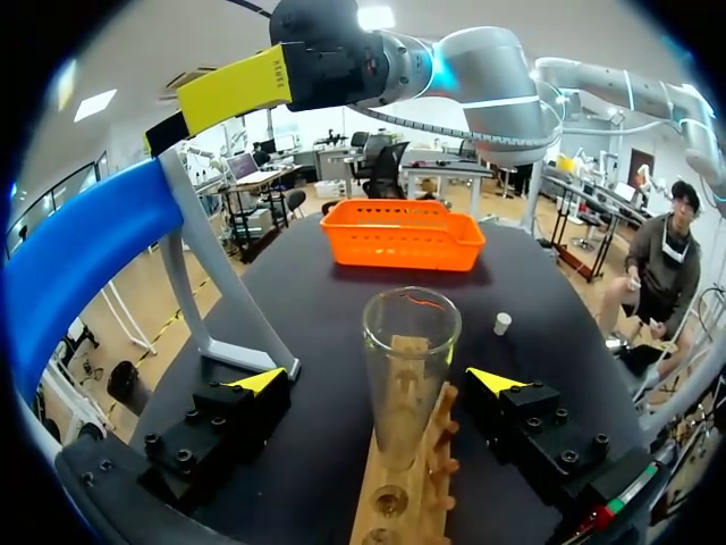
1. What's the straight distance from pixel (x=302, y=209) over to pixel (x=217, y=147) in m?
3.34 m
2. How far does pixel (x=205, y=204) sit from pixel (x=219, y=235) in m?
1.46 m
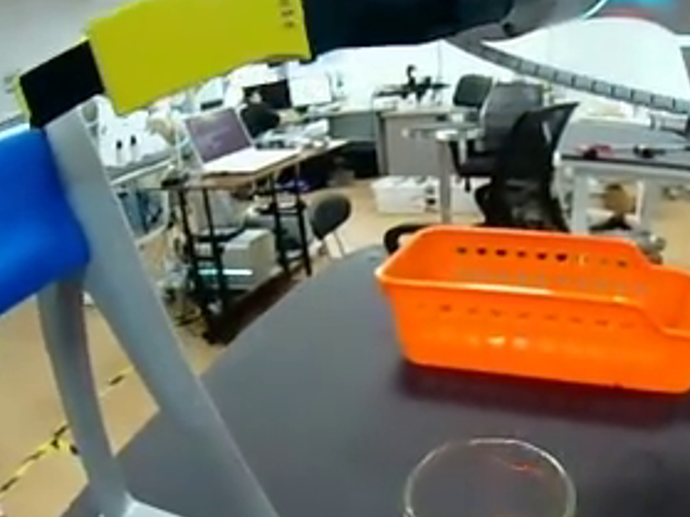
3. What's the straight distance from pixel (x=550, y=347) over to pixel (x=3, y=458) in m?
2.15 m
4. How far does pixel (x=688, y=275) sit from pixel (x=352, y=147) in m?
5.01 m
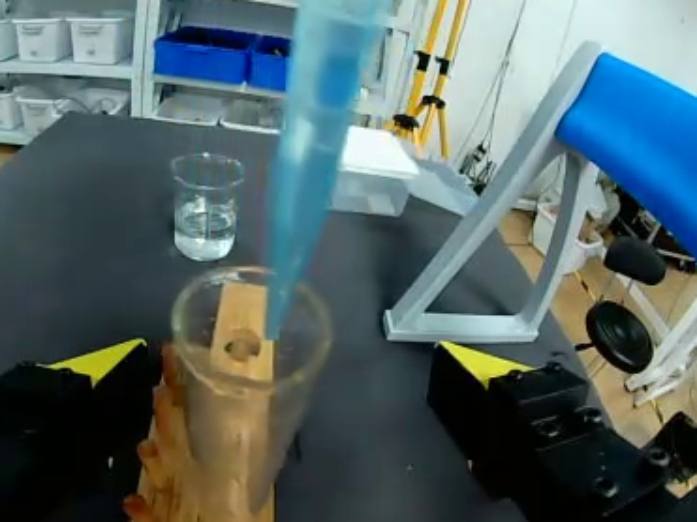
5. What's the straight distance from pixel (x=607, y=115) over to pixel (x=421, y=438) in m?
0.25 m
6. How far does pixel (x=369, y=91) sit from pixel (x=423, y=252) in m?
1.71 m
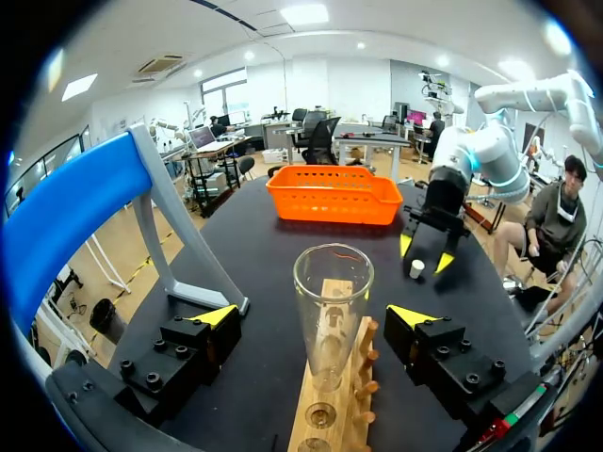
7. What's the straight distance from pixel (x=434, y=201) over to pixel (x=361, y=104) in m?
5.08 m
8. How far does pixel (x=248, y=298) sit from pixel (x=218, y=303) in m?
0.05 m
